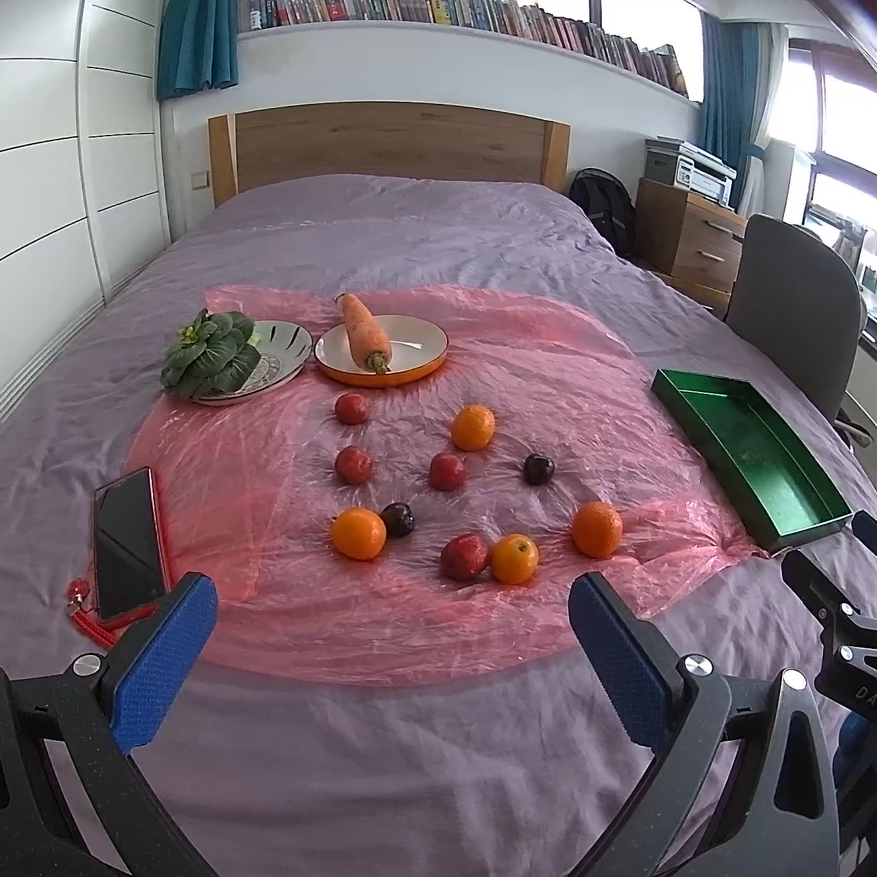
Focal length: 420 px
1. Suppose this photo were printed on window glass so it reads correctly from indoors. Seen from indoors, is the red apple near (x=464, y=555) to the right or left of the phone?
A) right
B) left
A) right
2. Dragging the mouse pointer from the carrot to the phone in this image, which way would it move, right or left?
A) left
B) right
A) left
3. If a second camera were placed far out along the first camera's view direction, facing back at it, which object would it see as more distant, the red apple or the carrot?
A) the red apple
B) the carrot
A) the red apple
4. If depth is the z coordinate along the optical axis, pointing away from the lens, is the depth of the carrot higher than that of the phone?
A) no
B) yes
B) yes
